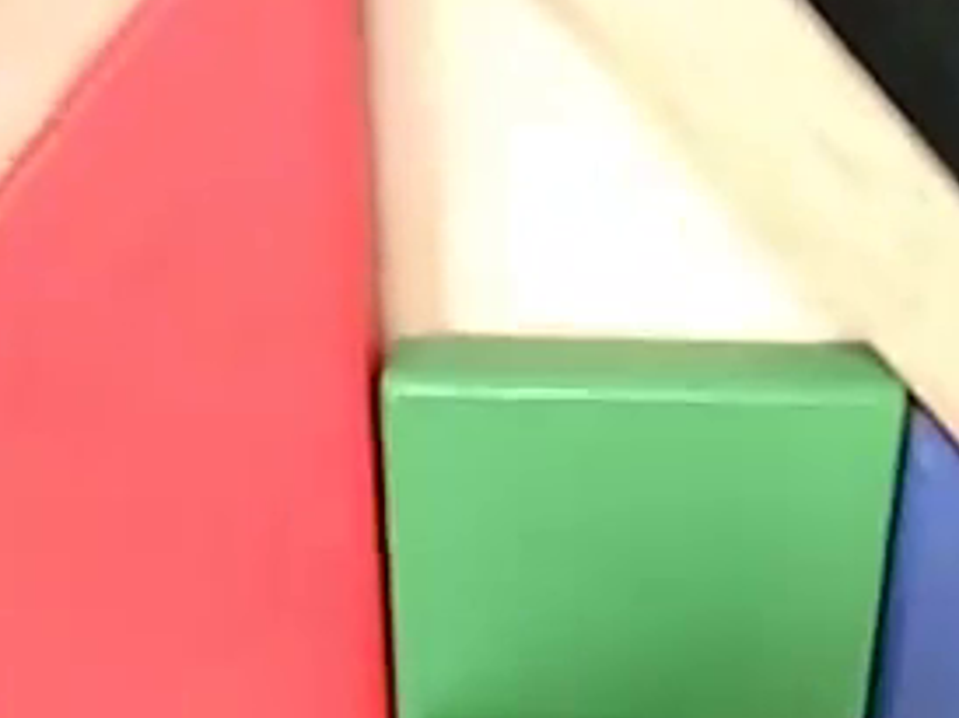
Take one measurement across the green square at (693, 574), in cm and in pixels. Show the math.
Physical span ≈ 3.6 cm
Edge pixels: (388, 566), (878, 579)
Span in the image = √((878 - 388)² + (579 - 566)²) = 490 px
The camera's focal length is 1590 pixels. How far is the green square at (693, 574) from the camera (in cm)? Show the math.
Distance = focal length · physical span / span in the image = 1590 · 3.6 / 490 = 11.7 cm
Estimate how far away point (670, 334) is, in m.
0.12
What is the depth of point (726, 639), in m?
0.12
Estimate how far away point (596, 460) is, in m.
0.11
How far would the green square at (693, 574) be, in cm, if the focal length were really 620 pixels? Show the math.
Distance = focal length · physical span / span in the image = 620 · 3.6 / 490 = 4.6 cm
